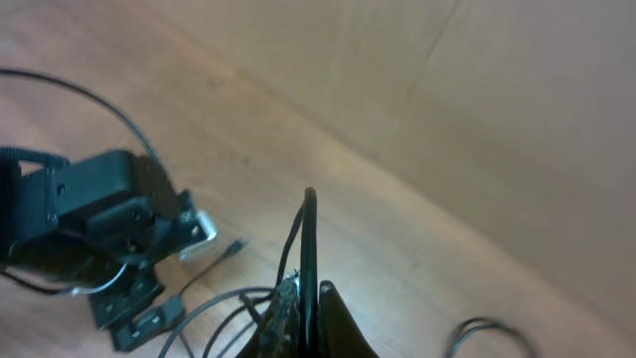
The point at <603, 248> — depth in mm? No need to be exact. Leave out the unit. 456
How far into the scene is the point at <280, 312>, counting from the camera in mm? No need to be exact. Leave out the unit. 70
i need the depth for the point at <435, 285>
I need it in mm. No need to be exact. Leave out the unit. 531
quick q: the point at <231, 173> under 330 mm from the cam? (Y/N) N
What's the depth to the point at <201, 318> in mm? No need to be exact. Leave out the unit. 472
